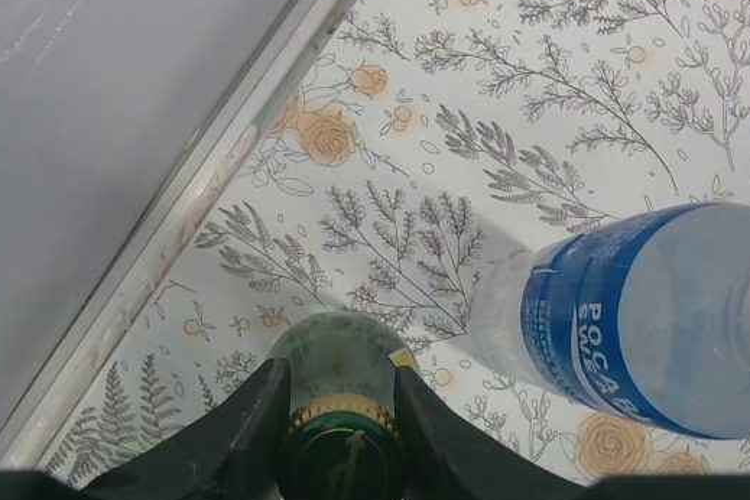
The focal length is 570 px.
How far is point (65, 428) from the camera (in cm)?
30.0
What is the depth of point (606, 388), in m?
0.150
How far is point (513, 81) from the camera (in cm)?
30.2
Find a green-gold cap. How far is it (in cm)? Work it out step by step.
Position in the image: (341, 479)
Edge pixels: (279, 463), (405, 463)
Size in pixels = 405 - 279 = 126 px
True size ≈ 2.5 cm
Depth = focal length × true size / size in pixels = 570 × 2.5 / 126 = 11.3 cm
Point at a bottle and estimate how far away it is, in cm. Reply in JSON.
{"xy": [671, 317], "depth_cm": 13.0}
